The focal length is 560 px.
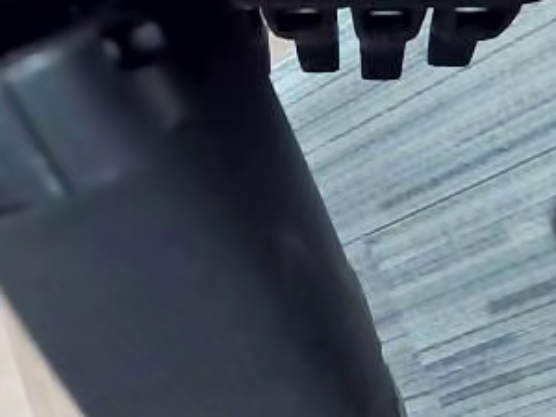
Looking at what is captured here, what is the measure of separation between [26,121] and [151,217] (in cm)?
1.3

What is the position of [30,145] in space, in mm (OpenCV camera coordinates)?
(-20, -5, 48)

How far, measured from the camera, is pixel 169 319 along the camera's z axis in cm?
5.7

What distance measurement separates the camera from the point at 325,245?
2.59 inches

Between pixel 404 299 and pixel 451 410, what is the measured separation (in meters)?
0.123

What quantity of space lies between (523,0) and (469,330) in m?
0.559

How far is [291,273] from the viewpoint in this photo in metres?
0.060

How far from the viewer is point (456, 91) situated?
57.3cm

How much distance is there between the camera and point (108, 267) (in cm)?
5.4

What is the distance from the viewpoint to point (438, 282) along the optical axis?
1.939 feet

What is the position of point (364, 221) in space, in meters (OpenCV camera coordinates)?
(0.098, 0.014, 0.626)

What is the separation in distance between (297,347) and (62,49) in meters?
0.038

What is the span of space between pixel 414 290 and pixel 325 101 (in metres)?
0.236

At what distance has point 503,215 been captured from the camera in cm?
55.8

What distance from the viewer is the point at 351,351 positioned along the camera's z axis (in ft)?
0.227

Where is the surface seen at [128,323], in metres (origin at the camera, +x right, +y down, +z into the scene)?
(-0.014, 0.011, 0.057)

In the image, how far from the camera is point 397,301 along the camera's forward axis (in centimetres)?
61.3
